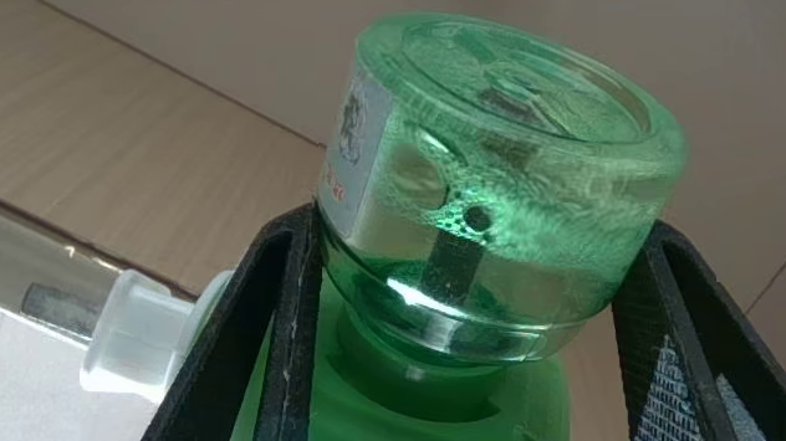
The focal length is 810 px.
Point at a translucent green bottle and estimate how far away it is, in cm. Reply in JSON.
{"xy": [505, 157], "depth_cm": 9.2}
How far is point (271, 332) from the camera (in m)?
0.10
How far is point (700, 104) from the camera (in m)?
0.35
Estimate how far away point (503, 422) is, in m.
0.12
